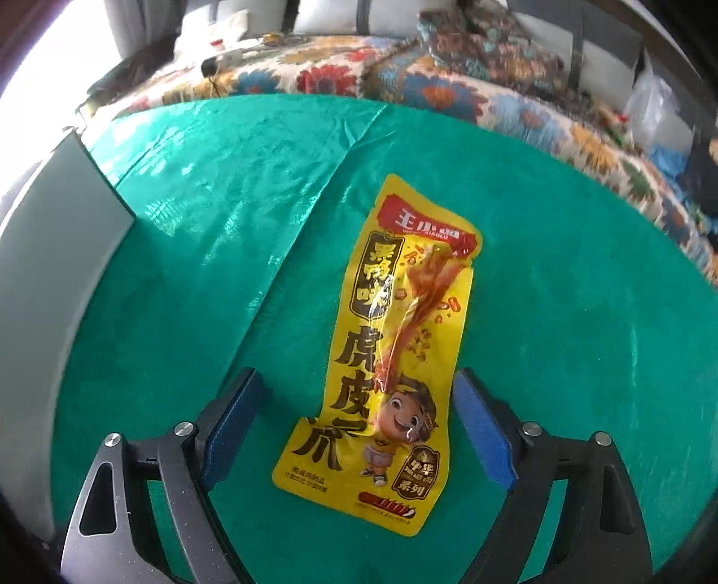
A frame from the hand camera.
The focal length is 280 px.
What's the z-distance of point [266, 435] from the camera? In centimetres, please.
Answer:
The depth of point [266, 435] is 9.8 centimeters.
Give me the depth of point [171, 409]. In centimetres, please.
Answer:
From where the picture was taken, point [171, 409] is about 10.0 centimeters away.
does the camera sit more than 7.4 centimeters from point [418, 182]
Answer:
yes
